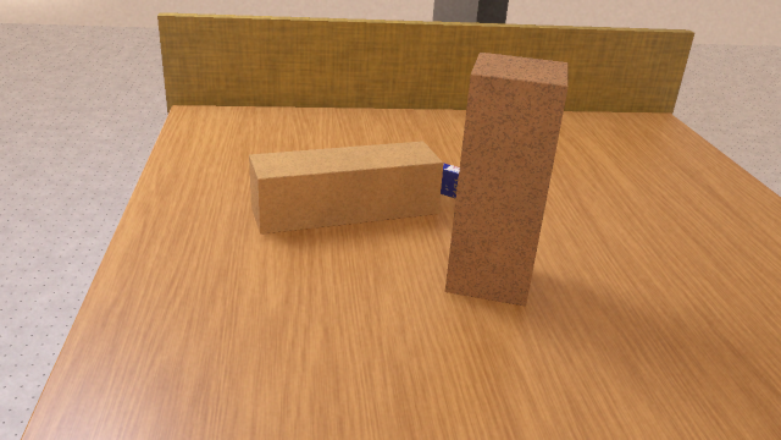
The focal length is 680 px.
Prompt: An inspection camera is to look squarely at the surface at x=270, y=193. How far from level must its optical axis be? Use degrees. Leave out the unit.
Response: 0

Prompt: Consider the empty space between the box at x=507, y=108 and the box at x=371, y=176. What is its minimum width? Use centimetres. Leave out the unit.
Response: 9.1

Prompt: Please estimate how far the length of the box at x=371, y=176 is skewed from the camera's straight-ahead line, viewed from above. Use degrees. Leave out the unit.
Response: 70

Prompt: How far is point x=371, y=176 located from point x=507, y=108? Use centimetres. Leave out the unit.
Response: 22.6

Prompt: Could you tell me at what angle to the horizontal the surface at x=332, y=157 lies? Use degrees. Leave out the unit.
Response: 0

